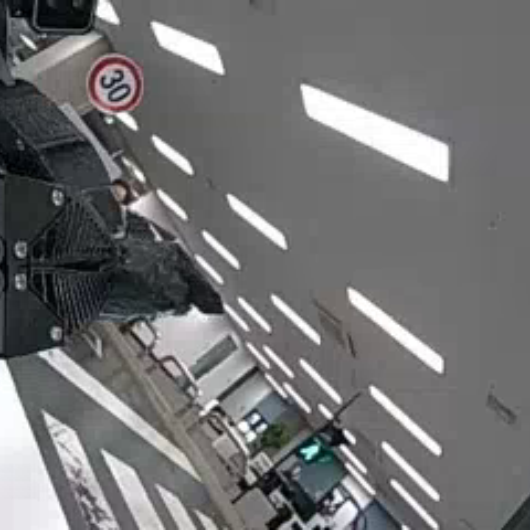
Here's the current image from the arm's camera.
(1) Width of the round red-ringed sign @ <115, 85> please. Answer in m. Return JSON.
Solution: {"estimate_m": 0.43}
